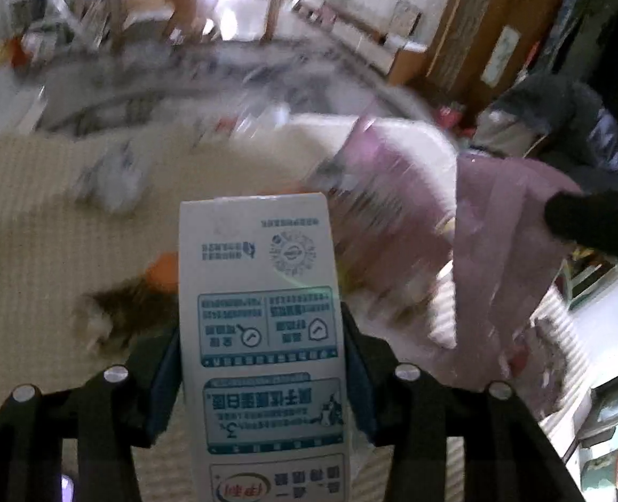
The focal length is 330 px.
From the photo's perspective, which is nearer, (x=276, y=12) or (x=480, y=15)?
(x=276, y=12)

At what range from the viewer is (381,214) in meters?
0.200

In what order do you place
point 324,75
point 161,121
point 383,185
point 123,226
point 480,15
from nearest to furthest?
point 383,185 < point 123,226 < point 161,121 < point 324,75 < point 480,15

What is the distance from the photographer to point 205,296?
98mm

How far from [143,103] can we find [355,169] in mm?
359

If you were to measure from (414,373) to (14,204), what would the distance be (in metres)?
0.358

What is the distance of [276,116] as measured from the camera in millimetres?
401

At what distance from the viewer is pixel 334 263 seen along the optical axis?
0.107 m

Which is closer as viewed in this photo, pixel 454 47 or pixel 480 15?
pixel 480 15

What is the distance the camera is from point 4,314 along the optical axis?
0.620ft

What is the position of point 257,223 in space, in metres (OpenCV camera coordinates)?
(-0.017, -0.009, 0.106)

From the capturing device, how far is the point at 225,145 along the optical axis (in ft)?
1.224

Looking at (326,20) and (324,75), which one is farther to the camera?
(326,20)

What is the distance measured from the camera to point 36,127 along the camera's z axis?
11.66 inches

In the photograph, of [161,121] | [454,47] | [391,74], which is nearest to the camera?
[161,121]

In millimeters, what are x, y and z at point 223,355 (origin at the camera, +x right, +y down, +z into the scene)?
(-25, 32, 93)

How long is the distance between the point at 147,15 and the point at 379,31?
1.910m

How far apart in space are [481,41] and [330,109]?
89.93 inches

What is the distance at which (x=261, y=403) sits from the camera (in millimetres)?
90

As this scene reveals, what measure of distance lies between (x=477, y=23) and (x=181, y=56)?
237.7 cm

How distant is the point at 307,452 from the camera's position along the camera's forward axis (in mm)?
89

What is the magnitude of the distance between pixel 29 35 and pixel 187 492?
114.1 centimetres

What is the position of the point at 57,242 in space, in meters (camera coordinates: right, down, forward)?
(-0.235, -0.004, 0.244)
